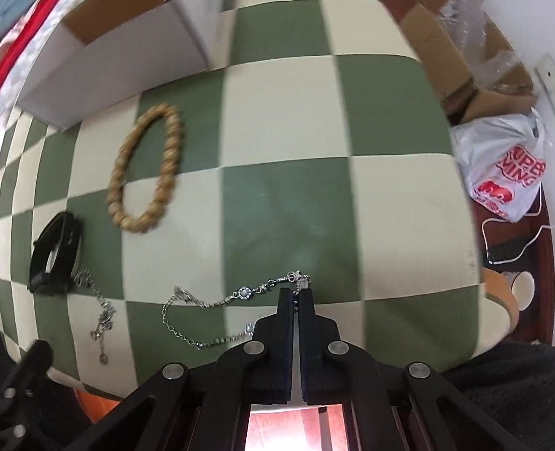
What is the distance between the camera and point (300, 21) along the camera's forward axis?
0.157 metres

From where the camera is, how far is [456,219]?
12.5 cm

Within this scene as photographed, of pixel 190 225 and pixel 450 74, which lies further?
pixel 450 74

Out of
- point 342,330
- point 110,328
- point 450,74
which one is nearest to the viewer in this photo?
point 342,330

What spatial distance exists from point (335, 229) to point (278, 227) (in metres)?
0.030

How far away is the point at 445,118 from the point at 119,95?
0.246 meters

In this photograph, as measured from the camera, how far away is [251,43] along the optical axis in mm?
159

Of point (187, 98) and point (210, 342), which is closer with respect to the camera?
point (210, 342)

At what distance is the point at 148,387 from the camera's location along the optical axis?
2.25 inches

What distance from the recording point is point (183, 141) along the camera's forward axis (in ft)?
0.507

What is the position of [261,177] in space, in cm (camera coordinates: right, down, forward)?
(-0.9, -2.7, 14.4)

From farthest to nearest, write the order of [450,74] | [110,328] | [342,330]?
1. [450,74]
2. [110,328]
3. [342,330]

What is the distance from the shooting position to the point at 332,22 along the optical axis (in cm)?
15.3

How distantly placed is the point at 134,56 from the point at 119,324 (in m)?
0.185

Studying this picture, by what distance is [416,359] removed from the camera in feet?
0.388

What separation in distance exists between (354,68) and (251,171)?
0.098 meters

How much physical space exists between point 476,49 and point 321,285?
0.806 meters

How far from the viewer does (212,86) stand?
15.8 centimetres

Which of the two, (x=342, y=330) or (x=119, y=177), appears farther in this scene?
(x=119, y=177)

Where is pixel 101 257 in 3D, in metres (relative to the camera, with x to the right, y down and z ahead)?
(-0.127, 0.022, 0.155)

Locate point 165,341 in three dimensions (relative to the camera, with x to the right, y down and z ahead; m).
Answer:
(-0.071, 0.072, 0.141)

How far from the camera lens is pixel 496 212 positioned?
0.477 metres

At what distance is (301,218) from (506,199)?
1.851ft
